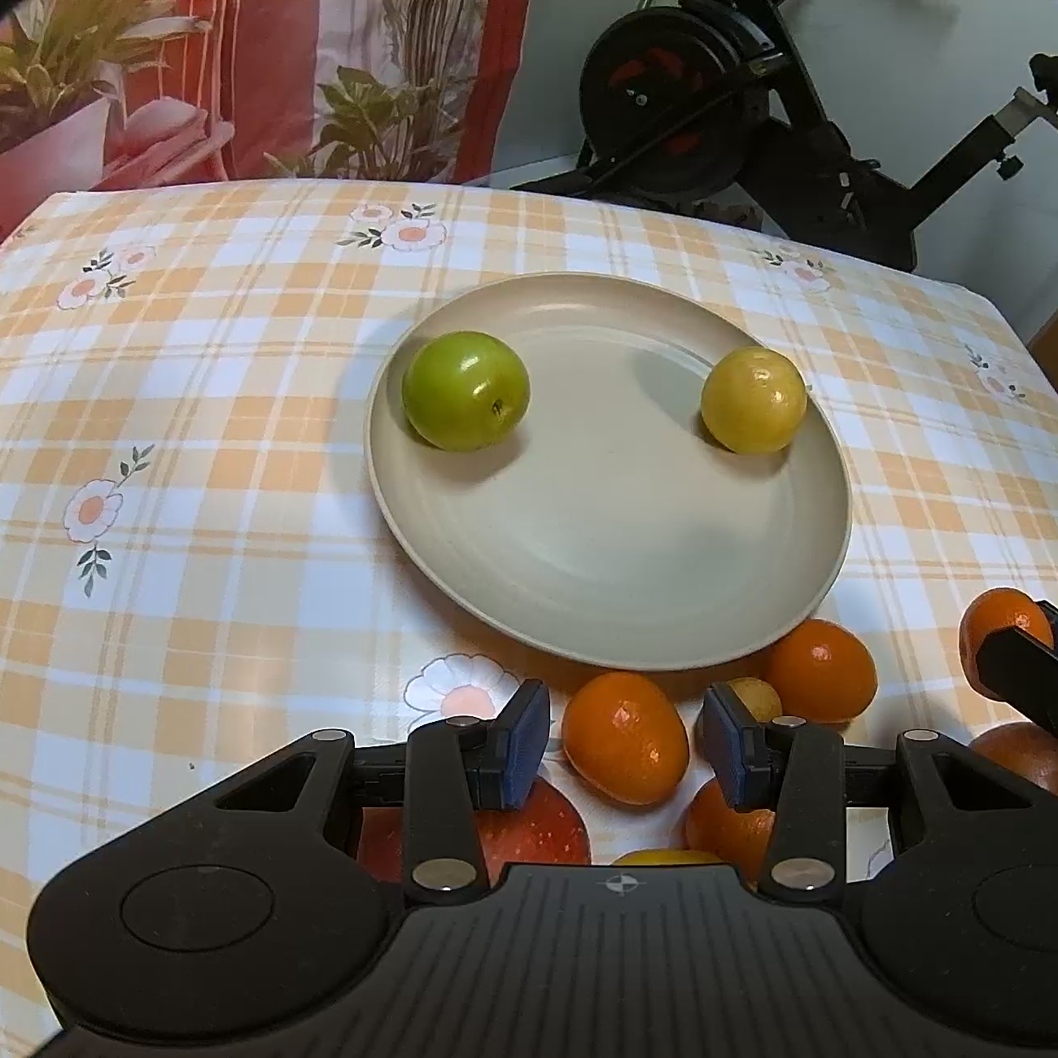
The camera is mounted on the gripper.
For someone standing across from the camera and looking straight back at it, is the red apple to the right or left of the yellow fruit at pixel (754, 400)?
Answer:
right
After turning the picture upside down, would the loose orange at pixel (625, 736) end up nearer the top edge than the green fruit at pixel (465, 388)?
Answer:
yes
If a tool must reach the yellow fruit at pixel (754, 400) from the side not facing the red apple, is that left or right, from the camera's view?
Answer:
right
